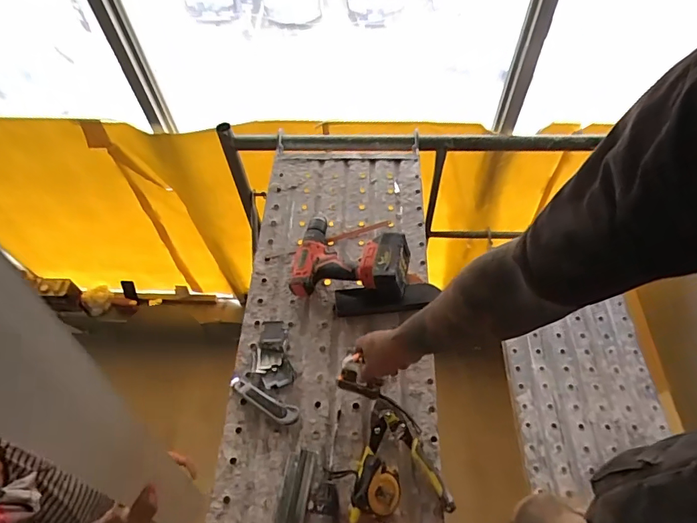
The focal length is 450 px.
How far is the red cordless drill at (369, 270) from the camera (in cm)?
92.7
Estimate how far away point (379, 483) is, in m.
0.678
